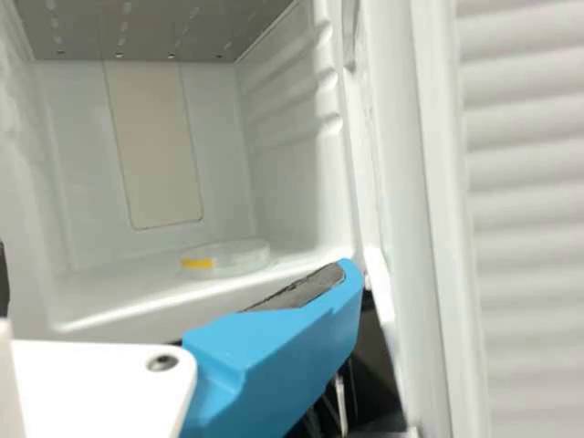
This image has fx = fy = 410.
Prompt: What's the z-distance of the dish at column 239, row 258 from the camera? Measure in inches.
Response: 14.7

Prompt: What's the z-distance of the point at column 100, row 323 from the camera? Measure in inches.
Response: 11.9

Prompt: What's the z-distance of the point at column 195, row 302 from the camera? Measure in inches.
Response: 13.0

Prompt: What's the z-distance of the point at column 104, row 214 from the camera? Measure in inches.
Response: 22.1

